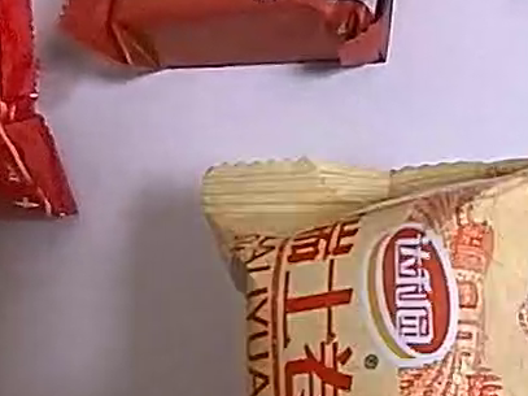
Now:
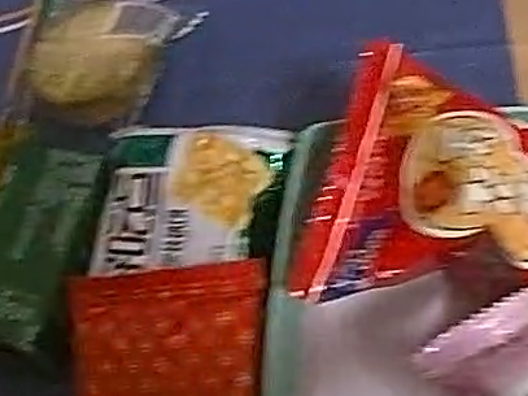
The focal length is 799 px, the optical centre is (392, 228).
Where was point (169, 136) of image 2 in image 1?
out of view
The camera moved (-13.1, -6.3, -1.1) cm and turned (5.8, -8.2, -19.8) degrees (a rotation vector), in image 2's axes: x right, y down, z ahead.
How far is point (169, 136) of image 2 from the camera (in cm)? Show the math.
Same point in image 1: out of view, so can't triangulate
Depth by eye ~ 24.1 cm
